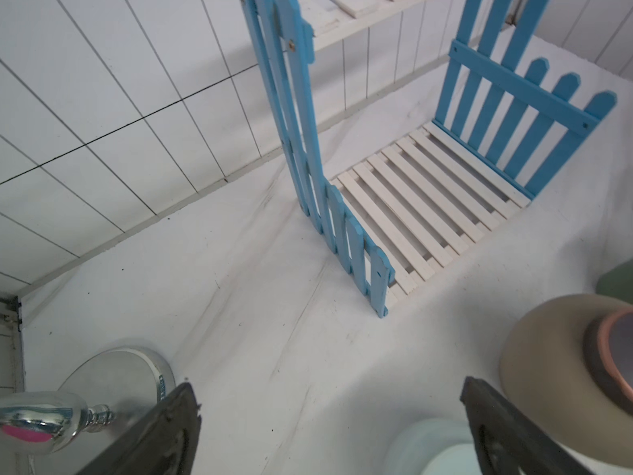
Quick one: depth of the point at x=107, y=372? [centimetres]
Close to 33.6cm.

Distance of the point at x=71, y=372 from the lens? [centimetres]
About 35.8cm from the camera.

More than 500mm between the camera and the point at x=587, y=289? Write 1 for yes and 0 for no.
0

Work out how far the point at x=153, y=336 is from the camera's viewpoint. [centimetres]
The camera is 36.7cm from the point at x=153, y=336.

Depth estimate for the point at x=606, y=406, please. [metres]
0.183m.

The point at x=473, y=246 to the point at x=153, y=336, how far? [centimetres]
Approximately 45.1cm.

